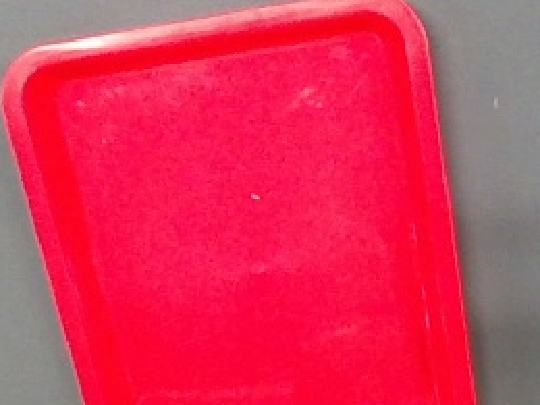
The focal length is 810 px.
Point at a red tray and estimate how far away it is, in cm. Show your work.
Location: (231, 171)
Opposite edges: (55, 292), (452, 226)
Size in the image = √((452 − 55)² + (292 − 226)²) = 402 px
Actual size ≈ 26.4 cm
Depth = focal length × actual size ÷ size in the image = 810 × 26.4 ÷ 402 = 53.2 cm
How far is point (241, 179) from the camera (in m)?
0.531
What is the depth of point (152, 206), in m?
0.536
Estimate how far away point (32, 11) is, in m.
0.503
